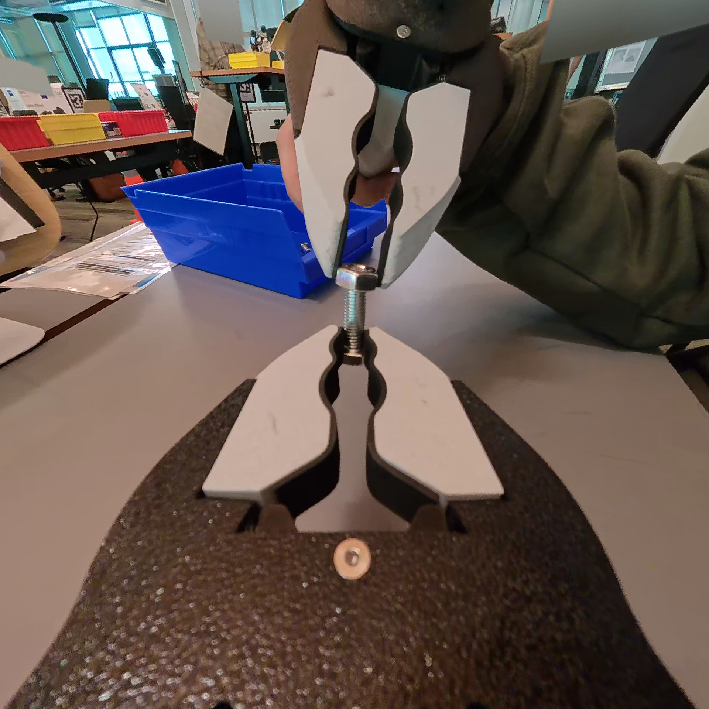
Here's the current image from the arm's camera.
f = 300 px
Prompt: So is the blue bin at (230,230) further from the camera than 83 centimeters, would you say? Answer yes or no.
Response: No.

Prompt: farther from camera: the spot at pixel (610,204) or the spot at pixel (279,492)?
Response: Farther: the spot at pixel (610,204)

Prompt: How far off is the blue bin at (230,230) from the spot at pixel (211,210)? Roughly is fine.
Response: Somewhere around 3 centimeters.

Prompt: Estimate depth: the spot at pixel (644,190). Roughly is fine.
Response: Its depth is about 22 centimeters.

Prompt: What's the z-distance of the spot at pixel (633,640) from the camera? Roughly is fine.
Response: I'd estimate 4 centimeters.

Prompt: what's the real distance the spot at pixel (610,204) to the spot at pixel (279,492)
Roughly is fine.
Response: My estimate is 28 centimeters.

Prompt: ok so the spot at pixel (211,210) and the spot at pixel (626,297), which one is further away from the camera in this shot
Response: the spot at pixel (211,210)

Prompt: Does the gap between the lens and the spot at pixel (624,407) exceed 50 centimeters? Answer yes or no.
Response: No.

